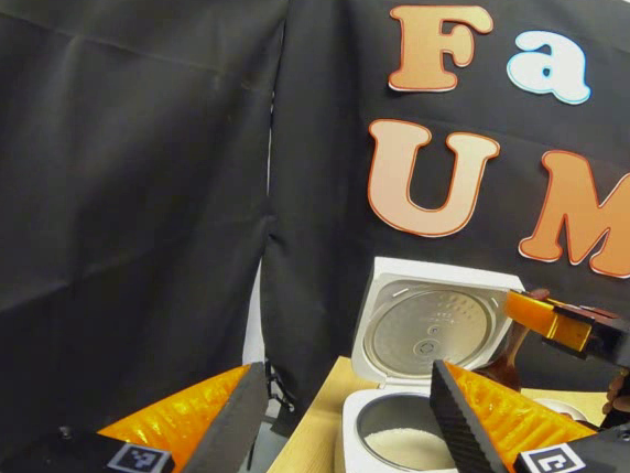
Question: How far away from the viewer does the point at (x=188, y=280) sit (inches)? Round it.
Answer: Roughly 29in.

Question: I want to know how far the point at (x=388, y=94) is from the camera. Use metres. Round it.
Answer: Somewhere near 0.85m.

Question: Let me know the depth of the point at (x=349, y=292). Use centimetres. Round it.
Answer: 102cm or so.

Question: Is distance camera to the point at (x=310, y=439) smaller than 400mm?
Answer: no

